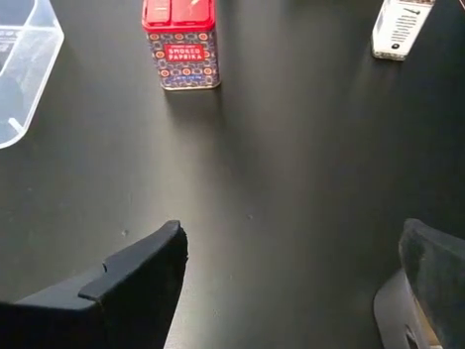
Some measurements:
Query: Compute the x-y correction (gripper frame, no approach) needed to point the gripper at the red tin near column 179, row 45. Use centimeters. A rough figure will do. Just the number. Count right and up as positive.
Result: [-9, 7]
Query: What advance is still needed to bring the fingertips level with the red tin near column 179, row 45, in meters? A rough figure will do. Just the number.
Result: 0.24
